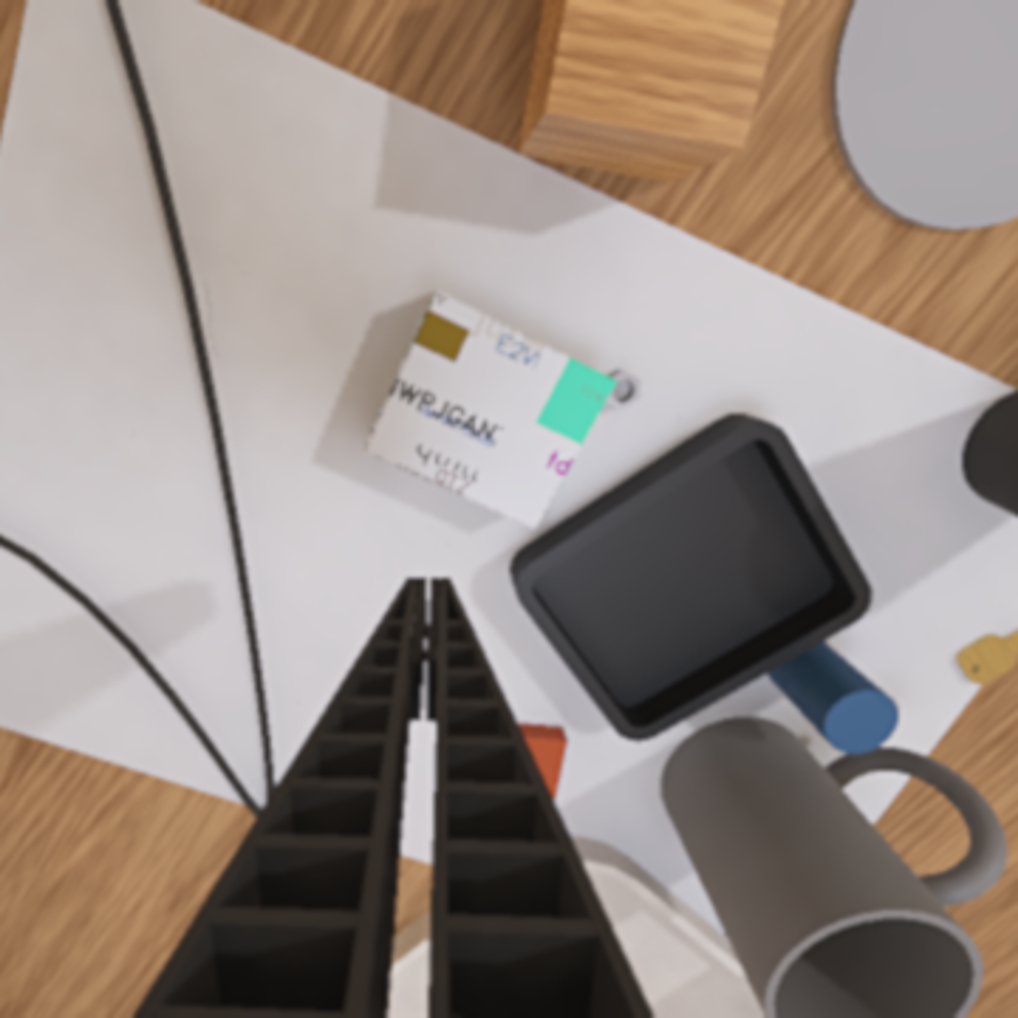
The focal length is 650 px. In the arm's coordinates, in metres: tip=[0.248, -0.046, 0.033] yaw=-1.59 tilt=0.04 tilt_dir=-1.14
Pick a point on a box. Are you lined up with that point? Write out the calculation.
Box: at (487, 411)
Where the gripper would land: (425, 496)
Offset right in the picture ≈ 0.021 m
Offset up in the picture ≈ 0.038 m
Picture right, in the arm's axes = (cos(yaw), sin(yaw)) = (cos(-1.59), sin(-1.59)) = (-0.019, -1.000)
Picture up, in the arm's axes = (-sin(yaw), cos(yaw)) = (1.000, -0.019)
Move = offset right × picture right + offset up × picture up = 0.021 × (-0.019, -1.000) + 0.038 × (1.000, -0.019) = (0.038, -0.022) m
Goal = tip + move = (0.248, -0.046) + (0.038, -0.022) = (0.286, -0.068) m
Distance to move = √(0.038² + (-0.022)²) = 0.044 m
Lined up (within 0.02 m)? 0.044 ≥ 0.02, so no
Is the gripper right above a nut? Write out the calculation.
Nut: at (632, 391)
Where the gripper would land: (425, 496)
Offset right in the picture ≈ 0.077 m
Offset up in the picture ≈ 0.042 m
Picture right, in the arm's axes = (cos(yaw), sin(yaw)) = (cos(-1.59), sin(-1.59)) = (-0.019, -1.000)
Picture up, in the arm's axes = (-sin(yaw), cos(yaw)) = (1.000, -0.019)
Move = offset right × picture right + offset up × picture up = 0.077 × (-0.019, -1.000) + 0.042 × (1.000, -0.019) = (0.041, -0.078) m
Goal = tip + move = (0.248, -0.046) + (0.041, -0.078) = (0.289, -0.124) m
Distance to move = √(0.041² + (-0.078)²) = 0.088 m
Lined up (within 0.02 m)? 0.088 ≥ 0.02, so no
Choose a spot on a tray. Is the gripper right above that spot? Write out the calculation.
Tray: at (691, 578)
Where the gripper would land: (425, 496)
Offset right in the picture ≈ 0.111 m
Offset up in the picture ≈ -0.034 m
Picture right, in the arm's axes = (cos(yaw), sin(yaw)) = (cos(-1.59), sin(-1.59)) = (-0.019, -1.000)
Picture up, in the arm's axes = (-sin(yaw), cos(yaw)) = (1.000, -0.019)
Move = offset right × picture right + offset up × picture up = 0.111 × (-0.019, -1.000) + (-0.034) × (1.000, -0.019) = (-0.036, -0.110) m
Goal = tip + move = (0.248, -0.046) + (-0.036, -0.110) = (0.212, -0.156) m
Distance to move = √((-0.036)² + (-0.110)²) = 0.116 m
Lined up (within 0.02 m)? 0.116 ≥ 0.02, so no
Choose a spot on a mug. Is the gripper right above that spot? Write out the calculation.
Mug: at (827, 875)
Where the gripper would land: (425, 496)
Offset right in the picture ≈ 0.133 m
Offset up in the picture ≈ -0.105 m
Picture right, in the arm's axes = (cos(yaw), sin(yaw)) = (cos(-1.59), sin(-1.59)) = (-0.019, -1.000)
Picture up, in the arm's axes = (-sin(yaw), cos(yaw)) = (1.000, -0.019)
Move = offset right × picture right + offset up × picture up = 0.133 × (-0.019, -1.000) + (-0.105) × (1.000, -0.019) = (-0.108, -0.131) m
Goal = tip + move = (0.248, -0.046) + (-0.108, -0.131) = (0.140, -0.177) m
Distance to move = √((-0.108)² + (-0.131)²) = 0.170 m
Lined up (within 0.02 m)? 0.170 ≥ 0.02, so no
